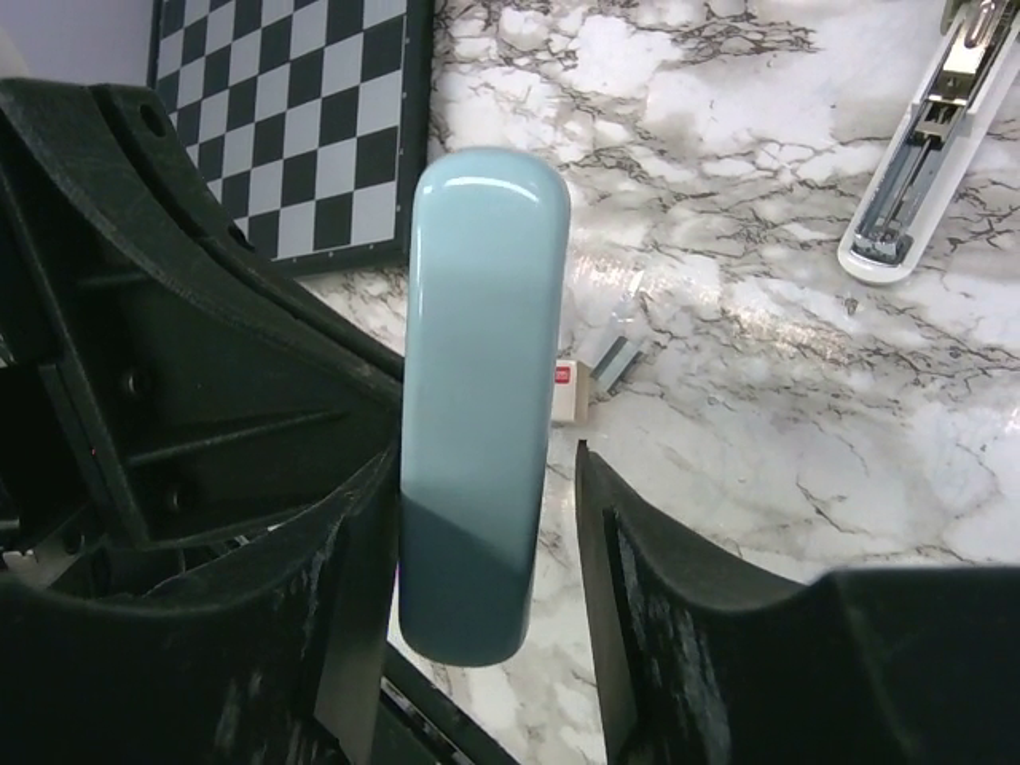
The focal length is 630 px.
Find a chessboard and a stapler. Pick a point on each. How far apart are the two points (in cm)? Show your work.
Chessboard: pixel (295, 99), depth ≈ 43.3 cm
Stapler: pixel (976, 64), depth ≈ 21.7 cm
Difference in the image plane ≈ 32.6 cm
Depth difference = 43.3 − 21.7 = 21.6 cm
Distance = √(difference in the image plane² + depth difference²) = √(32.6² + 21.6²) = 39.1 cm
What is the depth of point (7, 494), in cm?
12.4
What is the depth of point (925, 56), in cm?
25.5
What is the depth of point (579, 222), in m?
0.33
